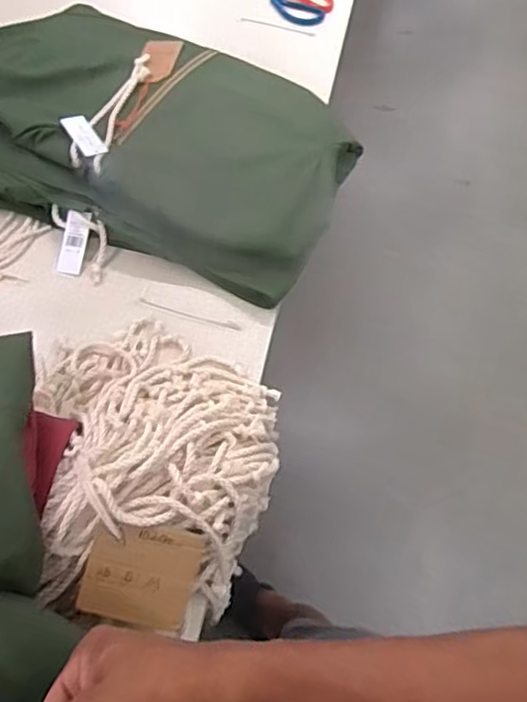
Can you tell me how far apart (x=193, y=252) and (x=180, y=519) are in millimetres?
331

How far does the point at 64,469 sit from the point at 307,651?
32.7 centimetres

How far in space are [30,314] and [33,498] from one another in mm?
269

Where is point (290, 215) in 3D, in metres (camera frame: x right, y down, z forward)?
(0.034, -0.176, 0.768)

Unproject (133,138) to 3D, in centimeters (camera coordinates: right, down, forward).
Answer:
(-17.8, -29.1, 79.2)

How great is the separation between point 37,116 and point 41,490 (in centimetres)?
51.5

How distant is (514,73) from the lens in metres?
2.313

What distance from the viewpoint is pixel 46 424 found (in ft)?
1.911

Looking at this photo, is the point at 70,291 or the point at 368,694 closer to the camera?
the point at 368,694

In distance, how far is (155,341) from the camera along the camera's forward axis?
2.389 ft

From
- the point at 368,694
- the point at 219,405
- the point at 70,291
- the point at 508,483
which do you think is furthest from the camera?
the point at 508,483

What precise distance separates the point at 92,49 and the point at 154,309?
0.422 meters

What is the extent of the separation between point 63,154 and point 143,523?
0.486 meters

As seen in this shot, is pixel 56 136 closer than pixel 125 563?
No

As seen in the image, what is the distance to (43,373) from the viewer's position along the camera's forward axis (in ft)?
2.296

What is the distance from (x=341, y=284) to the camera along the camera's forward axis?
5.515ft

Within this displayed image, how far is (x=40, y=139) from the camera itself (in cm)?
78.1

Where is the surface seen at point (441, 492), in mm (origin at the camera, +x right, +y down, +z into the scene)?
(439, 346, 1567)

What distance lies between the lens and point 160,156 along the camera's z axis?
2.549 ft

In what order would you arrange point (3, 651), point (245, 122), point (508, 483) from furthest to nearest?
point (508, 483) → point (245, 122) → point (3, 651)

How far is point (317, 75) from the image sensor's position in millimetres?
952

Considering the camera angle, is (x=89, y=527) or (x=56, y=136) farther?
(x=56, y=136)

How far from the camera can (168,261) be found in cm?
77.0
